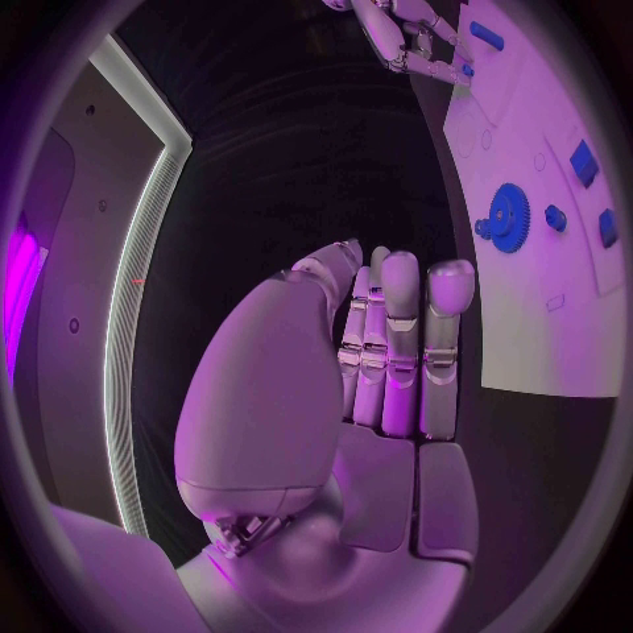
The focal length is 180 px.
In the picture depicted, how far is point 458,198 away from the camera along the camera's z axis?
0.23 m

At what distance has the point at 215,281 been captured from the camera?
75.9 centimetres

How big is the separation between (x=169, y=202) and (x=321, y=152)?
42.74 inches

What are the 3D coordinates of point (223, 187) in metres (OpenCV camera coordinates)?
(-0.515, -0.551, 0.786)

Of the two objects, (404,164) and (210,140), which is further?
(210,140)

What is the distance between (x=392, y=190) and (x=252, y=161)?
68.8 centimetres

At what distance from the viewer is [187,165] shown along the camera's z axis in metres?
0.88

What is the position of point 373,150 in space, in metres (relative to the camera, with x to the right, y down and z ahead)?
(0.230, -0.569, 0.626)

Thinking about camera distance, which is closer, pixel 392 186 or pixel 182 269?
pixel 392 186

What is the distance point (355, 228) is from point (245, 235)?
1.565 feet

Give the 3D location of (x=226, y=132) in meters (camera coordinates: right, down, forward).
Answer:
(-0.586, -0.923, 0.805)

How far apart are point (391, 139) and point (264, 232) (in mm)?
655

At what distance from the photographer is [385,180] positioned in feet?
2.02

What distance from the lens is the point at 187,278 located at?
796mm

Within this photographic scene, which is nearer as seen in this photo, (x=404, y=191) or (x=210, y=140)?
(x=404, y=191)

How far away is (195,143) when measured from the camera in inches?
34.27

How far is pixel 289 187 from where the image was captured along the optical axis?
70.5cm

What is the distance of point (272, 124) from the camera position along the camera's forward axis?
0.73 meters

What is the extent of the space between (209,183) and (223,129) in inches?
13.58

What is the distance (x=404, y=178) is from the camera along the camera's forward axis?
599mm

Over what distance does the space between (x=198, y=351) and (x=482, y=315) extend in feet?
3.28
